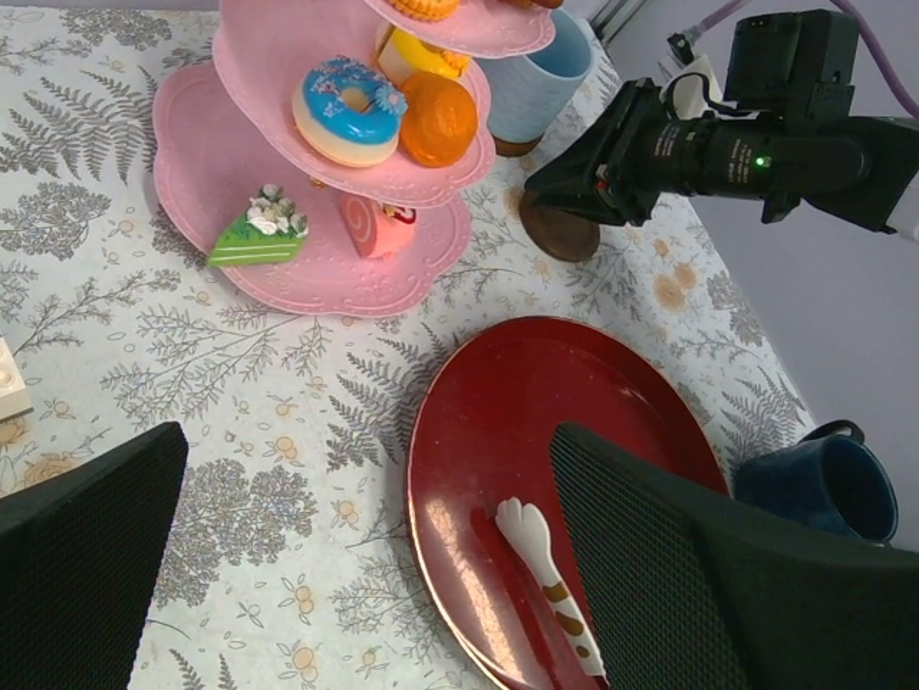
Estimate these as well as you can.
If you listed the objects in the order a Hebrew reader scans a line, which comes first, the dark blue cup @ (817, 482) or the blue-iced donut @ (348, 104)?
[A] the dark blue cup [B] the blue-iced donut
A
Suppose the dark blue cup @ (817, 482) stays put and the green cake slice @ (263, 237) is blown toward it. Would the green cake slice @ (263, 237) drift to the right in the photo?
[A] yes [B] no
A
